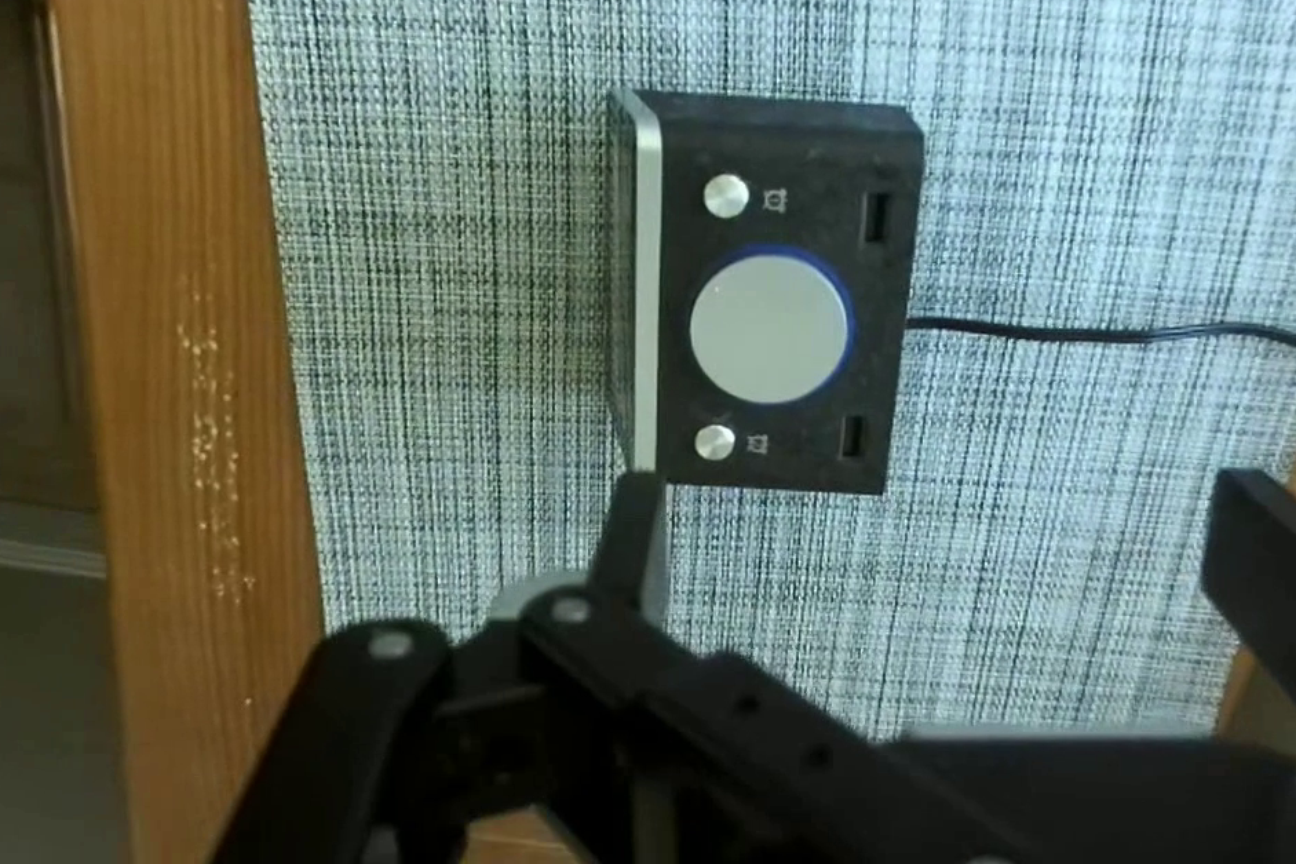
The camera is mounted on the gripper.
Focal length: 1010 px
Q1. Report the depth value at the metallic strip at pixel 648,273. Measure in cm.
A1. 25.4

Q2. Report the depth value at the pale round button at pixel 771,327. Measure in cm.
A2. 26.3

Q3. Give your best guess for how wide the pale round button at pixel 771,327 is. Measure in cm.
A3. 4.2

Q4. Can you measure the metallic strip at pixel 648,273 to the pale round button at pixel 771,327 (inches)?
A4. 1.4

